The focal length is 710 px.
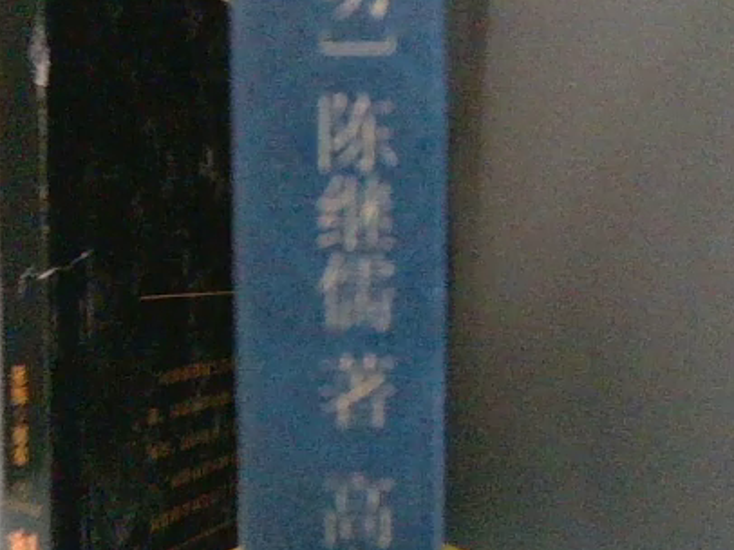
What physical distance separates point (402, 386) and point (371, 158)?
0.01 metres

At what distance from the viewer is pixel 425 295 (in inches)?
1.88

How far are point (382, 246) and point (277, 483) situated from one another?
18 millimetres

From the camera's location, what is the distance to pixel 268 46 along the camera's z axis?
46 mm

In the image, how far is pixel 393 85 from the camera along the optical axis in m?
0.05

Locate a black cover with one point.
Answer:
(134,237)

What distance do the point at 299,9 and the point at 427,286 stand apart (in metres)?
0.02

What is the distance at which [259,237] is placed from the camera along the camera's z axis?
4.7 cm

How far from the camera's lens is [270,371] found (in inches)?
1.86

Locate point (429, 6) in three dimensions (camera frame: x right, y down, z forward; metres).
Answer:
(0.004, -0.018, 0.047)

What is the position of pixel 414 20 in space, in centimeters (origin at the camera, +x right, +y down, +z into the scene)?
(0.3, -1.7, 4.7)

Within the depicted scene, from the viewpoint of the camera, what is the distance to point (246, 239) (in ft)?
0.15

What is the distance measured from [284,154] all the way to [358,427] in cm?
1.9

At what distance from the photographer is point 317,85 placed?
47 millimetres

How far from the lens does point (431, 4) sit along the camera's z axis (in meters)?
0.05

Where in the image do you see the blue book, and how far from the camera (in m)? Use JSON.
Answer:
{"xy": [342, 237], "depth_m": 0.047}
